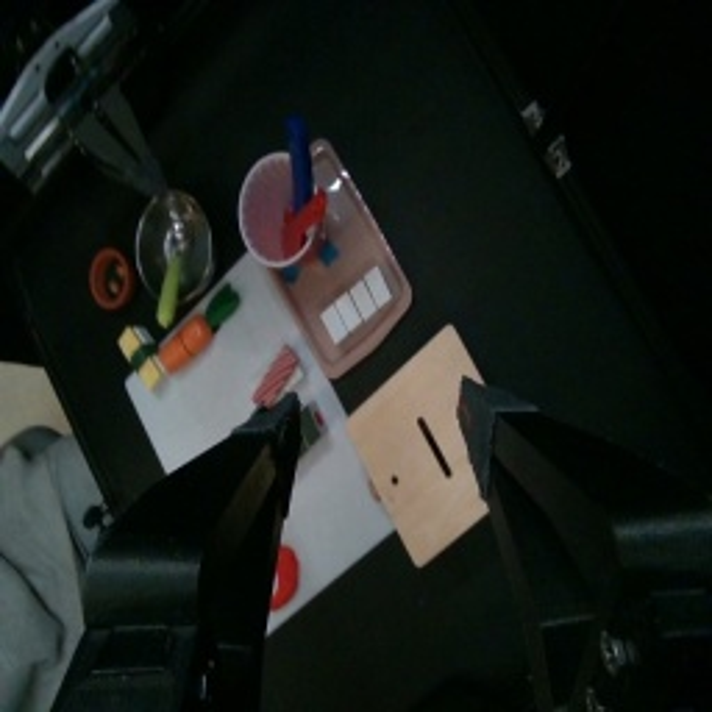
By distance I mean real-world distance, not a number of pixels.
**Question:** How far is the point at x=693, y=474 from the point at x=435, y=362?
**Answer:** 332mm

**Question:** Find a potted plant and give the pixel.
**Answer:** can't see any potted plant

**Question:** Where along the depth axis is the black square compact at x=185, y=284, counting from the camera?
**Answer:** not visible

